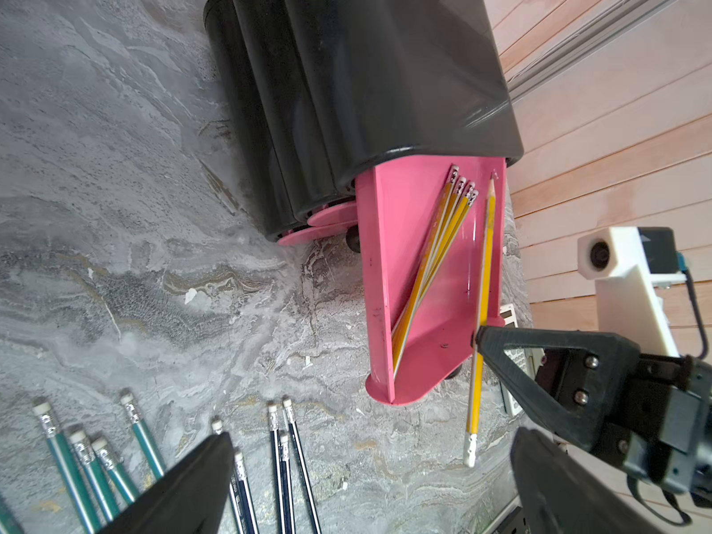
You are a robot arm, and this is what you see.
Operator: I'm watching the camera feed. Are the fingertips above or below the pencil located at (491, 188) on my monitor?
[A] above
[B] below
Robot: B
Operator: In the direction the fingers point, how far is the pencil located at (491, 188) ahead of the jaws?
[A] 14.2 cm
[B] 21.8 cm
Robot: B
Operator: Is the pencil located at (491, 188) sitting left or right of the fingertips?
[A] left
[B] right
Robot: B
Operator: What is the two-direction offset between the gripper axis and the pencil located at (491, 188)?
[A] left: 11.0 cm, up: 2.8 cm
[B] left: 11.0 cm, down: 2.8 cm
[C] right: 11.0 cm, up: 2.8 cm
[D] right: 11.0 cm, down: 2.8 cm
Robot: C
